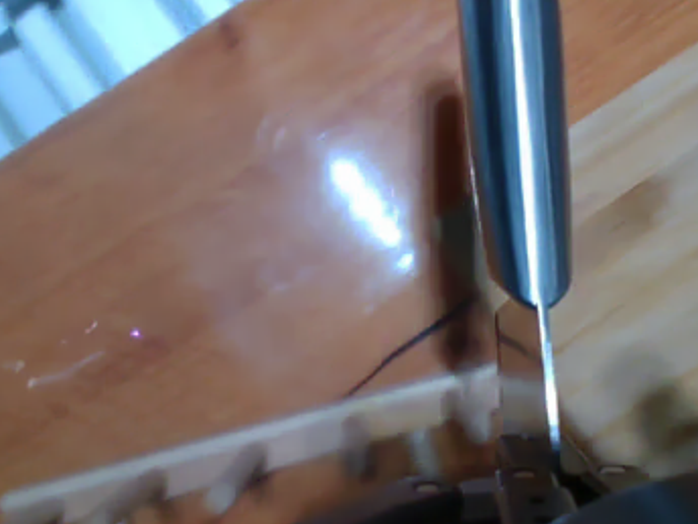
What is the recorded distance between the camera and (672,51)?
0.385m

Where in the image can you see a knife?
(516, 104)

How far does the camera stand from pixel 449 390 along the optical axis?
1.234ft

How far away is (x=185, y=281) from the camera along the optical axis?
37.9 cm

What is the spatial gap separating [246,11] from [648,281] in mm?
199

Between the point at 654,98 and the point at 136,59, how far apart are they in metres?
0.214

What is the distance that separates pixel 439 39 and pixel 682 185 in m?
0.117

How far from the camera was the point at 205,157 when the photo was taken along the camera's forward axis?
1.253 feet

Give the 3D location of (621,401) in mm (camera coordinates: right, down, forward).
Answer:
(108, 55, 363)

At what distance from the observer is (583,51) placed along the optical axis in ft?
1.264

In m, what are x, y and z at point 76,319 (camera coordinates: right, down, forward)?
(-0.111, 0.023, 0.378)

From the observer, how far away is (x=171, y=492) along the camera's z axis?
1.226 ft

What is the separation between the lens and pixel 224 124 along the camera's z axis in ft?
1.256

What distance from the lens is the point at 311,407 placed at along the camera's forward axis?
376 mm

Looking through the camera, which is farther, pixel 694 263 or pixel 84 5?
pixel 84 5

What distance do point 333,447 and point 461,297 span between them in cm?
8.1
